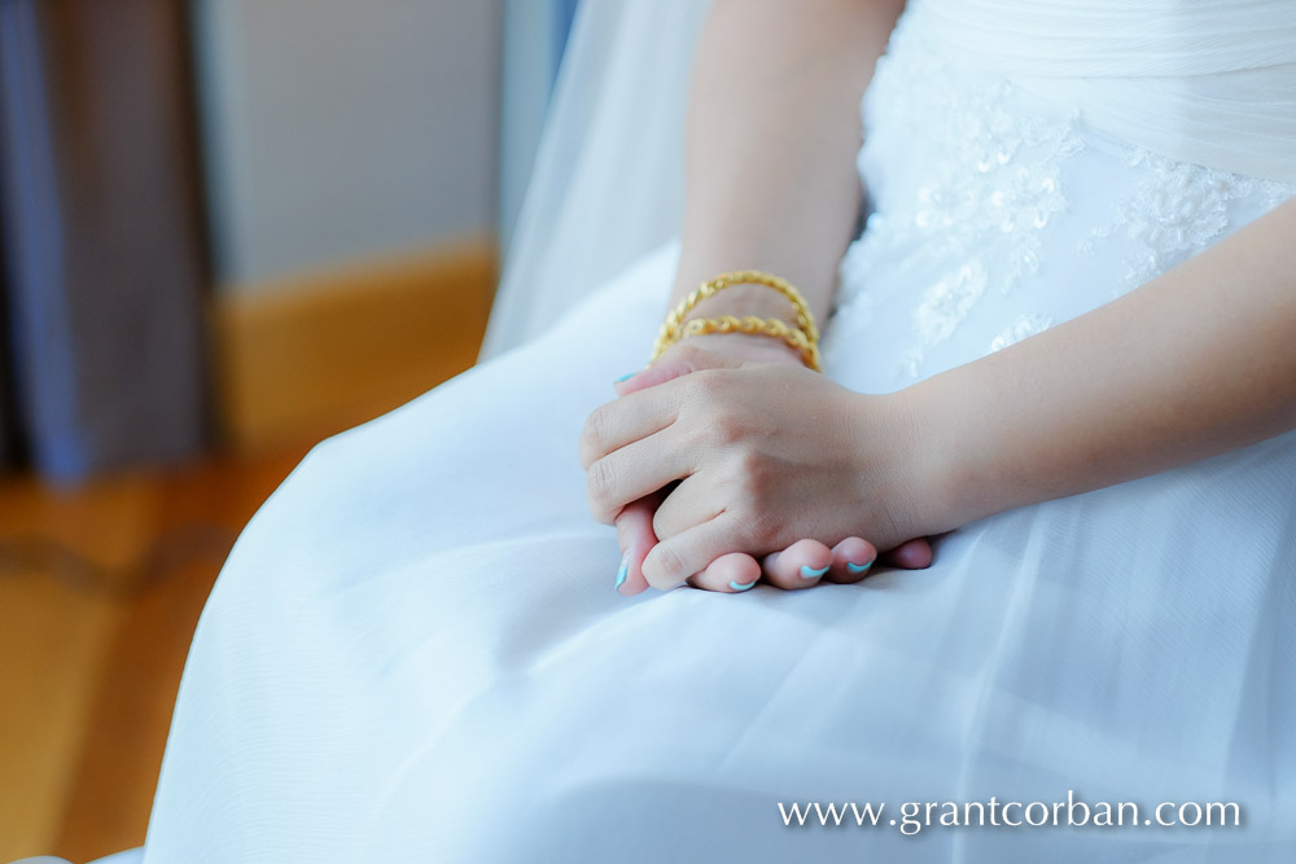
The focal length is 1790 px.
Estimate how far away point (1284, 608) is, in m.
0.655
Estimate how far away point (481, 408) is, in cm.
75.7
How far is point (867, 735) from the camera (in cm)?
59.7
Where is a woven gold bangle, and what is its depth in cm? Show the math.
Pixel: (744, 324)
Opposite edges: (668, 315), (813, 319)
Span in the image = sqrt((813 - 668)^2 + (319 - 315)^2) = 145 px
Actual span ≈ 6.2 cm
Depth = focal length * actual span / span in the image = 1790 * 6.2 / 145 = 76.5 cm
